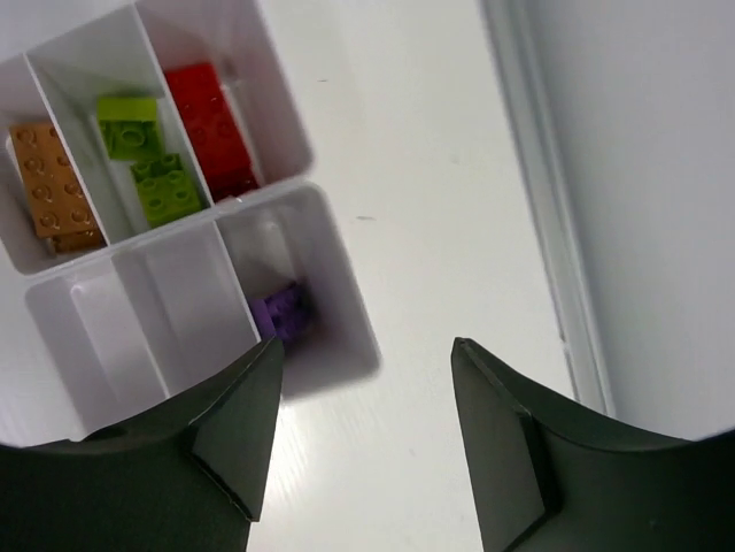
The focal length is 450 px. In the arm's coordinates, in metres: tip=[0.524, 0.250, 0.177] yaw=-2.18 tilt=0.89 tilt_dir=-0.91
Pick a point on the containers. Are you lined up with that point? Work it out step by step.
Containers: pixel (346, 328)
Spot straight below the gripper: (289, 312)
Offset right in the image ≈ 0.023 m
Offset up in the image ≈ -0.006 m
Image right, in the arm's axes = (cos(yaw), sin(yaw)) = (cos(-2.18), sin(-2.18)) = (-0.572, -0.820)
Image up, in the arm's axes = (-sin(yaw), cos(yaw)) = (0.820, -0.572)
Move = offset right × image right + offset up × image up = 0.023 × (-0.572, -0.820) + (-0.006) × (0.820, -0.572) = (-0.018, -0.015) m
Goal = tip + move = (0.524, 0.250) + (-0.018, -0.015) = (0.506, 0.235) m
Length of the move = √((-0.018)² + (-0.015)²) = 0.023 m
Lined up (within 0.02 m)? 0.023 ≥ 0.02, so no
